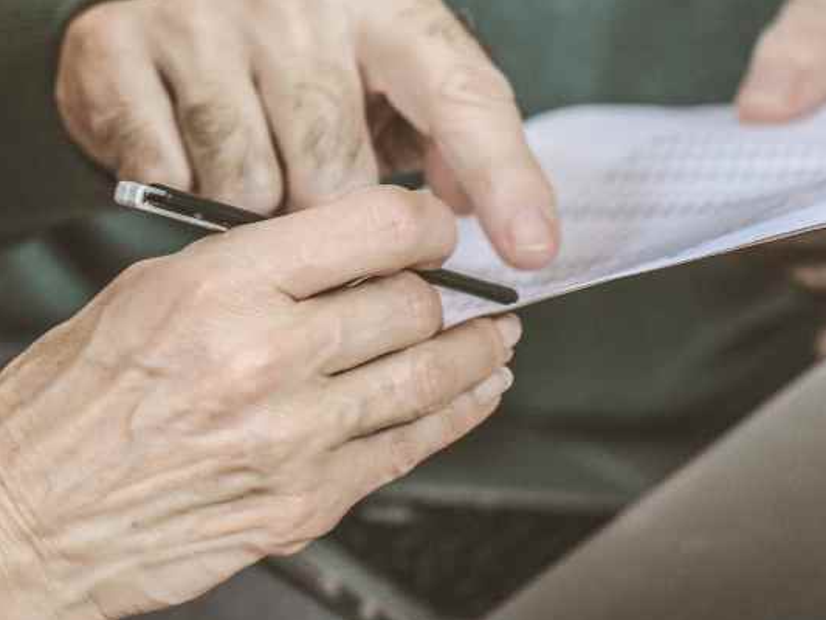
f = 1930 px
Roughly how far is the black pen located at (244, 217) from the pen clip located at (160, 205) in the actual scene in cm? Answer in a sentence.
Taking depth into account, the black pen located at (244, 217) and the pen clip located at (160, 205) are 3.3 centimeters apart.
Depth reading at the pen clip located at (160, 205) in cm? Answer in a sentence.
The scene depth at the pen clip located at (160, 205) is 60.8 centimeters.
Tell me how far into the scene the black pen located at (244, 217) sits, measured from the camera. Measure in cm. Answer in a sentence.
The distance from the camera to the black pen located at (244, 217) is 62.9 centimeters.
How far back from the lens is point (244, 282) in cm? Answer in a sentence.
The z-distance from the camera to point (244, 282) is 59.0 centimeters.
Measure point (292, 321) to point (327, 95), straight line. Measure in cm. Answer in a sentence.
The direct distance between point (292, 321) and point (327, 95) works out to 11.4 centimeters.
